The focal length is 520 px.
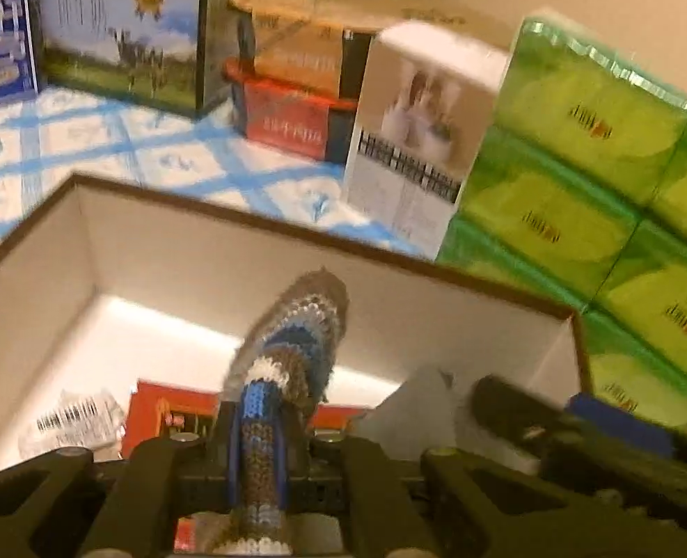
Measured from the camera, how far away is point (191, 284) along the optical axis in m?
0.355

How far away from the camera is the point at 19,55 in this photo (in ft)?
1.877

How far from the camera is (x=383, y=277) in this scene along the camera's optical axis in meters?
0.318

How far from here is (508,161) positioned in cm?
36.9

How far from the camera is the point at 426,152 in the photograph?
448 millimetres

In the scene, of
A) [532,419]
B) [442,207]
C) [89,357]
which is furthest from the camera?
[442,207]

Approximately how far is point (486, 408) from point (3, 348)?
0.910ft

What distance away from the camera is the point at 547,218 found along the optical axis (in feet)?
1.204

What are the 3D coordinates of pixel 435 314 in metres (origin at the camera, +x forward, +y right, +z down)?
(0.328, 0.059, 0.022)

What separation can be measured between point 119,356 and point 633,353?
0.390m

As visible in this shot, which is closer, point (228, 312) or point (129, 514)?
point (129, 514)

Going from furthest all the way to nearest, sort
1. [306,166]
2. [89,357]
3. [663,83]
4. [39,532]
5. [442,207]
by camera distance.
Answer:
1. [306,166]
2. [442,207]
3. [89,357]
4. [663,83]
5. [39,532]

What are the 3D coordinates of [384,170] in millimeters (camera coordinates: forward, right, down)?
(487, 40, -103)

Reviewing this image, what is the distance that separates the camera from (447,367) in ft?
1.170

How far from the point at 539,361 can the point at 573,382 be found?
0.162ft

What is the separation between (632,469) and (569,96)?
27.8cm

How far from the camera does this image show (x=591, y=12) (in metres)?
0.822

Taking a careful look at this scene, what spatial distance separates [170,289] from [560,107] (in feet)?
1.015

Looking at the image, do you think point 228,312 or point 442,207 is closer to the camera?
point 228,312

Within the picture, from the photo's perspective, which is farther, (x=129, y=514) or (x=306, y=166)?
(x=306, y=166)

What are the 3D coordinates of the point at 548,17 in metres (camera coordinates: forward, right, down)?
(0.330, 0.160, -0.191)

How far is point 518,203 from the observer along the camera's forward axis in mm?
378

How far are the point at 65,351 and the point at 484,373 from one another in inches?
11.99
